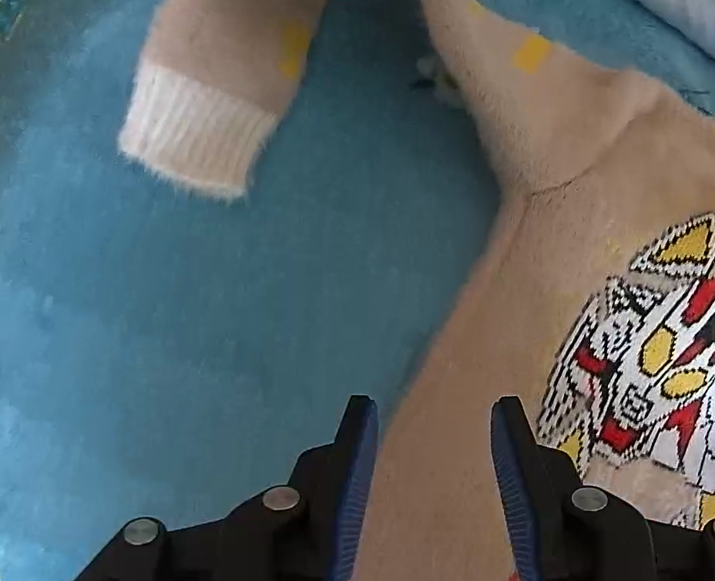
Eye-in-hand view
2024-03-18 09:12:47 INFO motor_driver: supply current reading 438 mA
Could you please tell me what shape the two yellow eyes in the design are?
Oval.
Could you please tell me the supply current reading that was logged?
The logged supply current reading was 438 mA.
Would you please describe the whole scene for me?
A beige knitted sweater with a pale ribbed cuff and a colorful face design is spread out on soft blue fabric. Two black gripper fingers with ridged blue inner pads reach in from the bottom of the view.
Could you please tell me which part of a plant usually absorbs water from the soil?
The roots.
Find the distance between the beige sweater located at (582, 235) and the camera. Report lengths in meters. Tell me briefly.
0.228 m, roughly.
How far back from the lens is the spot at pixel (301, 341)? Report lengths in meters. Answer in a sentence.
The camera is 0.239 m from the spot at pixel (301, 341).
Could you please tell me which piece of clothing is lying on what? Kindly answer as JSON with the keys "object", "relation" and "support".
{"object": "beige sweater", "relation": "on", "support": "blue fabric"}
